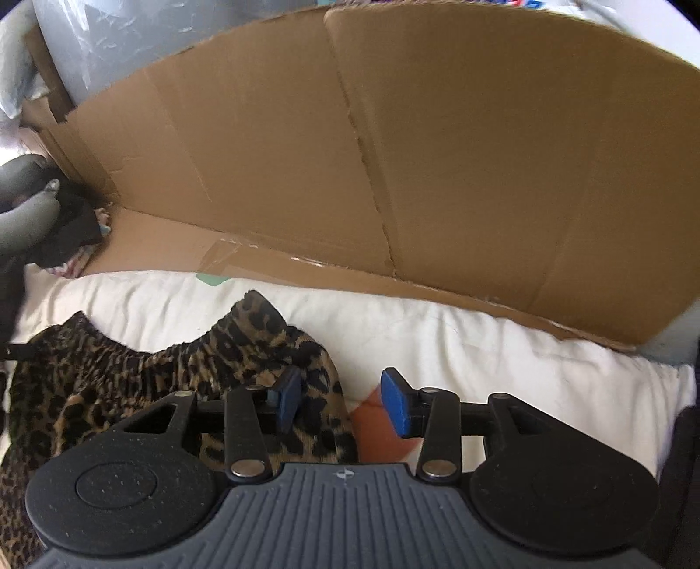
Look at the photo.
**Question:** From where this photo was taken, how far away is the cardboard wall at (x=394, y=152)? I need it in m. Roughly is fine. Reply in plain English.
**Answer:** The picture puts the cardboard wall at (x=394, y=152) at a depth of 0.16m.

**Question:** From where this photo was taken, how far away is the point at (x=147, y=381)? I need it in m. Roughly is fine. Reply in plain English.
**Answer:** The picture puts the point at (x=147, y=381) at a depth of 0.21m.

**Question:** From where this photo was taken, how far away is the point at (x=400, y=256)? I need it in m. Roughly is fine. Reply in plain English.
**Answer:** The picture puts the point at (x=400, y=256) at a depth of 0.24m.

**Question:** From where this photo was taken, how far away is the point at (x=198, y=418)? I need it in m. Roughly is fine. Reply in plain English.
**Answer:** The picture puts the point at (x=198, y=418) at a depth of 0.08m.

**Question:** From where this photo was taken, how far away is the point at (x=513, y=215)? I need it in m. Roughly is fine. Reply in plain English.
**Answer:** The picture puts the point at (x=513, y=215) at a depth of 0.15m.

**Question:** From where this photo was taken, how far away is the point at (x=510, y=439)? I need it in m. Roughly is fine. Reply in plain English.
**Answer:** The picture puts the point at (x=510, y=439) at a depth of 0.06m.

